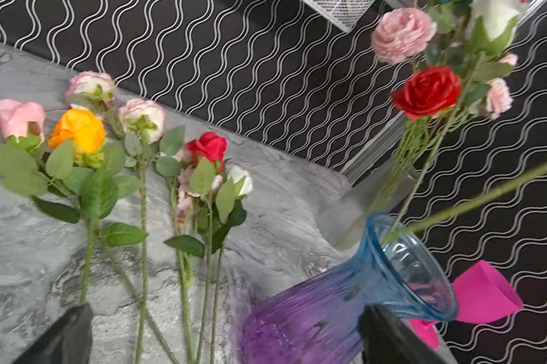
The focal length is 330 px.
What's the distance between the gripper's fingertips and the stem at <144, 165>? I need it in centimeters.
~40.3 centimeters.

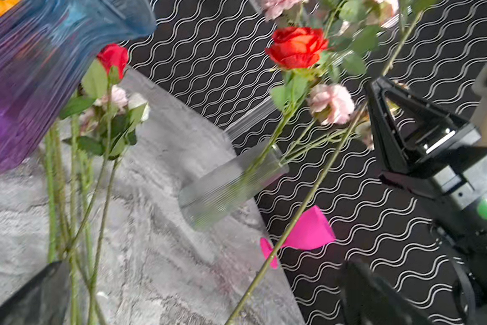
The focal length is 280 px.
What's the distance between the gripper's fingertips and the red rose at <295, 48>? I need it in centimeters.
~34.1 centimeters.

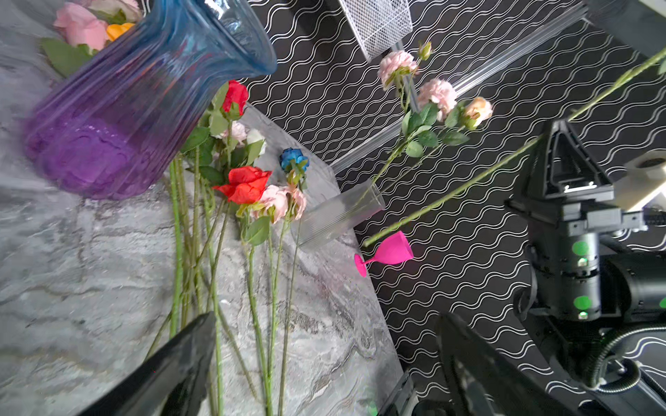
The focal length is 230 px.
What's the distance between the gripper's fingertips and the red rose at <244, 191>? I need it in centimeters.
~26.8 centimeters.

